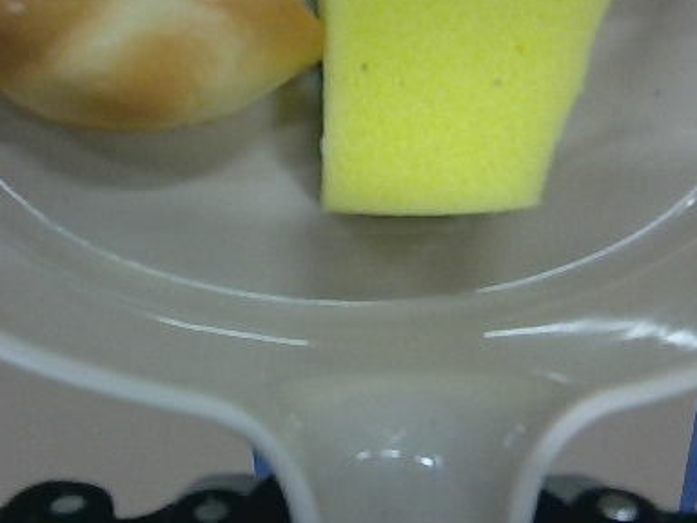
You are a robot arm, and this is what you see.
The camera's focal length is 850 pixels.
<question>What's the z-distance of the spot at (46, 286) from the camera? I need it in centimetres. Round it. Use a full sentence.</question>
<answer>The spot at (46, 286) is at a depth of 16 cm.</answer>
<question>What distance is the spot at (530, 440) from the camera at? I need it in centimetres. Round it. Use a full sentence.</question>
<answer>The depth of the spot at (530, 440) is 12 cm.</answer>
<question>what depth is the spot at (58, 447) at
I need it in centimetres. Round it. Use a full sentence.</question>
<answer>The z-distance from the camera to the spot at (58, 447) is 40 cm.</answer>
